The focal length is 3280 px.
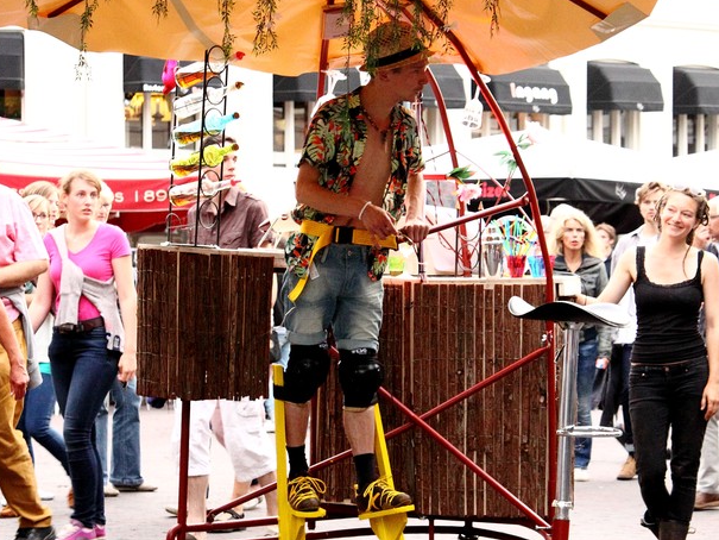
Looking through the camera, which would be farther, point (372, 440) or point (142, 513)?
point (142, 513)

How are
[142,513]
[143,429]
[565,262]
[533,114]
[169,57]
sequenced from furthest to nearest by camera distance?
[533,114] → [143,429] → [565,262] → [142,513] → [169,57]

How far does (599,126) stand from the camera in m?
63.9

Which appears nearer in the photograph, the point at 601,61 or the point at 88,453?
the point at 88,453

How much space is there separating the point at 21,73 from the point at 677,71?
61.1 feet

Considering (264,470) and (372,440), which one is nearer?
(372,440)

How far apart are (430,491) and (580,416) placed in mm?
12513

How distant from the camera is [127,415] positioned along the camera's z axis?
22849 mm

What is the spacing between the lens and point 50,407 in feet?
69.7

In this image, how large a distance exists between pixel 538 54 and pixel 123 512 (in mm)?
6551

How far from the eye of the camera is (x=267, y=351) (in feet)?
49.1

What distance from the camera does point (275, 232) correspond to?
20.4 metres

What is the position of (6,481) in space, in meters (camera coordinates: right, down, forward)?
(-1.80, 1.08, 16.78)

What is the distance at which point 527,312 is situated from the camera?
1338 centimetres

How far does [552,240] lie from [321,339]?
1216cm

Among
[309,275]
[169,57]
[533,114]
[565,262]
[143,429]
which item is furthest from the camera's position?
[533,114]

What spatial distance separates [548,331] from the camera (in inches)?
559

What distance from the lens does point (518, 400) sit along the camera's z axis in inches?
567

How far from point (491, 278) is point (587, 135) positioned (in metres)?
48.6

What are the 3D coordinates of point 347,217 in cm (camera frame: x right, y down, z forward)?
(-5, -22, 1335)

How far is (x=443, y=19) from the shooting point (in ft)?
45.5

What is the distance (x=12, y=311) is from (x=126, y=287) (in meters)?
1.45

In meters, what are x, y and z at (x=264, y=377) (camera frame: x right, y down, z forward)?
(-0.43, 0.49, 14.90)
